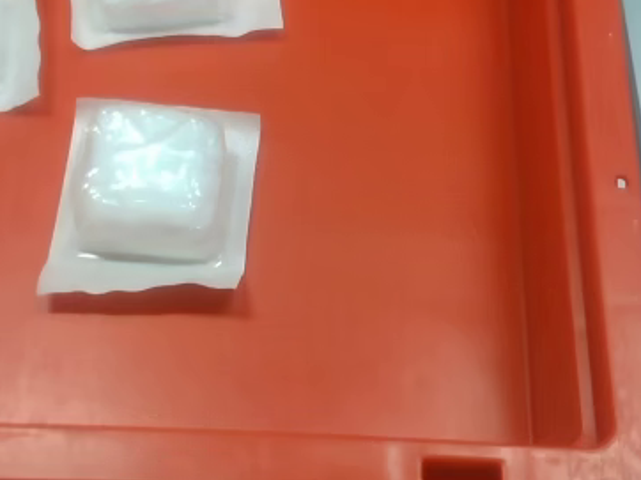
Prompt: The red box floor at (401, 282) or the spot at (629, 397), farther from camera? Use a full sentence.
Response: Of the red box floor at (401, 282) and the spot at (629, 397), the one farther from the camera is the red box floor at (401, 282).

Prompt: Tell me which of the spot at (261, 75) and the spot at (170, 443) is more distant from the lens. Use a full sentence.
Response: Out of the spot at (261, 75) and the spot at (170, 443), the one further from the camera is the spot at (261, 75).

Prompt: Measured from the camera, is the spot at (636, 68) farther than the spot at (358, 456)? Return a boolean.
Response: true

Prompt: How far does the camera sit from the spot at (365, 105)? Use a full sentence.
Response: Along the camera's viewing axis, the spot at (365, 105) is 43.0 centimetres out.

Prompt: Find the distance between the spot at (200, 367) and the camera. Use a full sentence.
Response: Looking through the camera, the spot at (200, 367) is about 37.5 centimetres away.

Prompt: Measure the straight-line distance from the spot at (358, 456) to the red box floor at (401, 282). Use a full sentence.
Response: In the real scene, the spot at (358, 456) and the red box floor at (401, 282) are separated by 12.0 centimetres, point to point.

